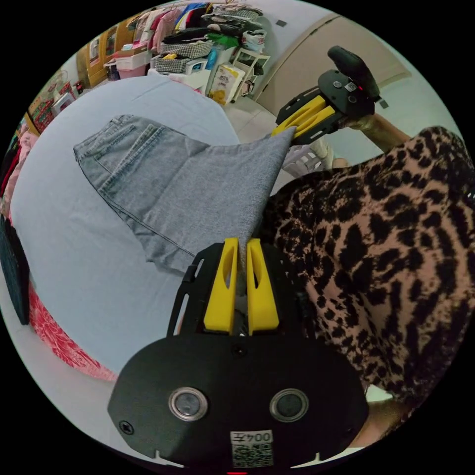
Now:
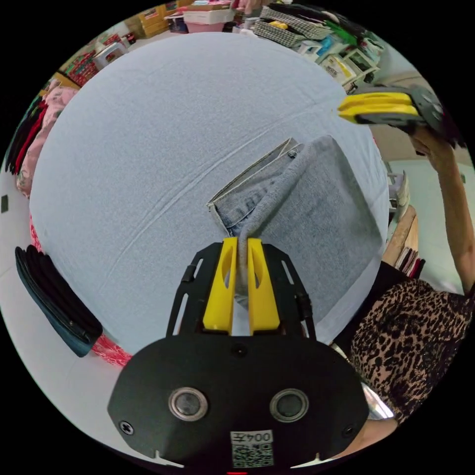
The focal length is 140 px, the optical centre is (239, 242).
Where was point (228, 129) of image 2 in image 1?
[169, 139]
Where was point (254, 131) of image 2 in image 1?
[183, 138]
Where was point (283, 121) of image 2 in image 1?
[202, 130]
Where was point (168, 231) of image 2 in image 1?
[135, 199]
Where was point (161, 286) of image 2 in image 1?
[128, 249]
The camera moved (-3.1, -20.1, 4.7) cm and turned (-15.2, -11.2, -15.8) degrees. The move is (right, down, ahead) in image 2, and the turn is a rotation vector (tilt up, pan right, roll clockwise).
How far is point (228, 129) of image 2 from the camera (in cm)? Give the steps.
Match in image 1: (169, 139)
Lens distortion: too large to triangulate
Depth by eye: about 17.7 cm
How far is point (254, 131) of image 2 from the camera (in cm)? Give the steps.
Match in image 1: (183, 138)
Lens distortion: too large to triangulate
Depth by eye: about 18.1 cm
